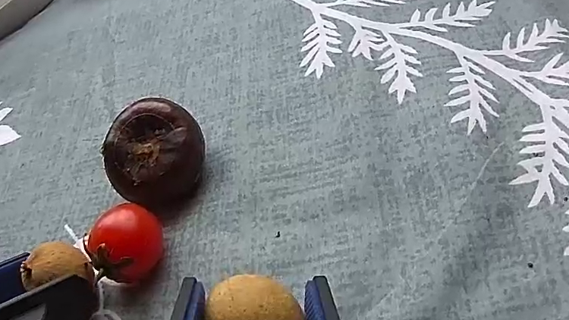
Discarding the one that sits higher in the picture, which of the cherry tomato located at (126,248) or the dark purple-brown fruit located at (155,142) is kept?
Answer:
the cherry tomato
Does a rightward nudge carry the cherry tomato located at (126,248) toward the centre or away from the centre of the image?
Answer:
toward the centre
